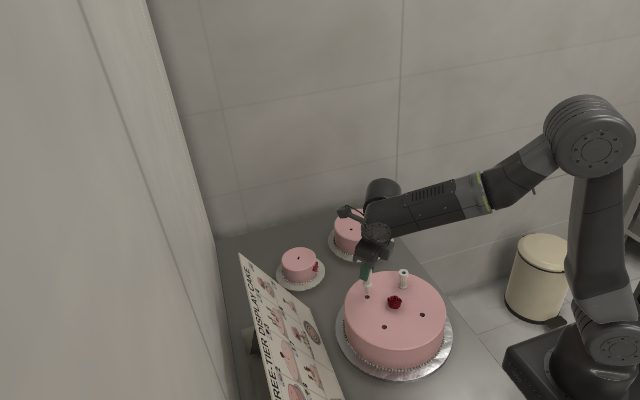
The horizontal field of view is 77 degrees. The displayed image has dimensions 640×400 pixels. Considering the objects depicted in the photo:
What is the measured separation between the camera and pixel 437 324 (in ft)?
3.074

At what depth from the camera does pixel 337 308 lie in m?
1.115

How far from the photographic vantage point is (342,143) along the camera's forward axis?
1405 mm

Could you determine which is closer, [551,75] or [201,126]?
[201,126]

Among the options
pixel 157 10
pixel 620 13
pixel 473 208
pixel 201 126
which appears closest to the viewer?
pixel 473 208

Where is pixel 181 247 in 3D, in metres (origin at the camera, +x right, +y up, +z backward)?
(-0.210, -0.072, -0.605)

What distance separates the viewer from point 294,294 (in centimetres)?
116.9

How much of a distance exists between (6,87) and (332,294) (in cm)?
104.5

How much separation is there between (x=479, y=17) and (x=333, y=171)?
0.703 metres

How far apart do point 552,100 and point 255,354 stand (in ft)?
4.844

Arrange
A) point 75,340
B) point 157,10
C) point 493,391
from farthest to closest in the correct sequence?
point 157,10
point 493,391
point 75,340

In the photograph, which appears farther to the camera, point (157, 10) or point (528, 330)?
point (528, 330)

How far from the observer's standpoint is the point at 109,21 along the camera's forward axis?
465 millimetres

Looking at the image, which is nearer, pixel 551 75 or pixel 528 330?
pixel 551 75

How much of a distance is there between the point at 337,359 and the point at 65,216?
87.9cm

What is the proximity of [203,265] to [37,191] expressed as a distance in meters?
0.705

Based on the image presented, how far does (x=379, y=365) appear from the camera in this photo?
94.0 centimetres

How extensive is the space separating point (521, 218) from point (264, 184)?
1297 millimetres

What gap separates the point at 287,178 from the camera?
1410mm

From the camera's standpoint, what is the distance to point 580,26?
4.789 feet

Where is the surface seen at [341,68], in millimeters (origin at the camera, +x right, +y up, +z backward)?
(68, 415, -1261)

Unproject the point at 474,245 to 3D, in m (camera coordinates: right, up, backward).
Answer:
(0.747, -0.220, -1.930)

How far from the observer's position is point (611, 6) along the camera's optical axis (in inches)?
57.33
